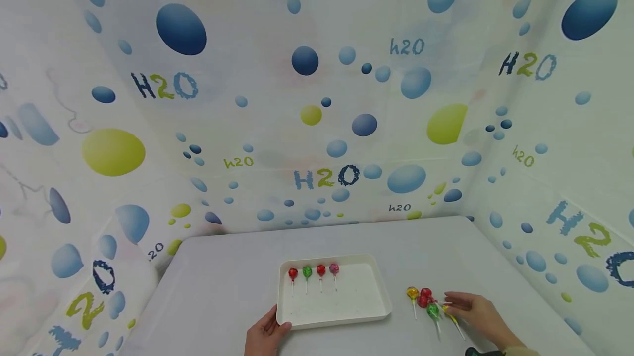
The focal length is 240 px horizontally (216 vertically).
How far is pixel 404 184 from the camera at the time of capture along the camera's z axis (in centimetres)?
77.2

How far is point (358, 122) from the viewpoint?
617 mm

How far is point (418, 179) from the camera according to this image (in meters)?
0.760

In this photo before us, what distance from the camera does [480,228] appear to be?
0.848m

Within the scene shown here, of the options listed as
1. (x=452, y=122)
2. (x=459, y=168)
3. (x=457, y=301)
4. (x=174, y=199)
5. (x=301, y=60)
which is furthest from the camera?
(x=459, y=168)

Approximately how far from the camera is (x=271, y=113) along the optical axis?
576 mm

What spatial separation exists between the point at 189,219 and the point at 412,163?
0.743 meters

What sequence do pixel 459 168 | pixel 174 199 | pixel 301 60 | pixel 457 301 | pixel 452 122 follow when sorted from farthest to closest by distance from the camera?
pixel 459 168, pixel 174 199, pixel 452 122, pixel 457 301, pixel 301 60

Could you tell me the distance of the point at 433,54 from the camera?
53.4 cm

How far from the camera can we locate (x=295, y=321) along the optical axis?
567 mm

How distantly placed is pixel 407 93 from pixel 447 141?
0.642 ft

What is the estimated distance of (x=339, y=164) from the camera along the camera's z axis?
27.57 inches

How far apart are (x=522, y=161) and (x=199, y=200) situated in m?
0.953

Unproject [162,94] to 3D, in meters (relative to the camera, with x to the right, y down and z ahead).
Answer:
(-0.350, -0.199, 0.512)

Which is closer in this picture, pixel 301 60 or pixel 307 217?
pixel 301 60

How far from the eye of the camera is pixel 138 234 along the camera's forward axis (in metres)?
0.637

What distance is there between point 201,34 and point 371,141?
1.516 ft

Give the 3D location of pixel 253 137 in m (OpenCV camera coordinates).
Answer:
(-0.181, -0.115, 0.611)

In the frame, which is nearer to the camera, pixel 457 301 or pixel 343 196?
pixel 457 301

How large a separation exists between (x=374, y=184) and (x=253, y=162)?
0.379 m

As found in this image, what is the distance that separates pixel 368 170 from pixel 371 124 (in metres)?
0.163

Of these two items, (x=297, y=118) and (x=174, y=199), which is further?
(x=174, y=199)

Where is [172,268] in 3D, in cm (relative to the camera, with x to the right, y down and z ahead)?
(-44.3, 29.6, 69.5)
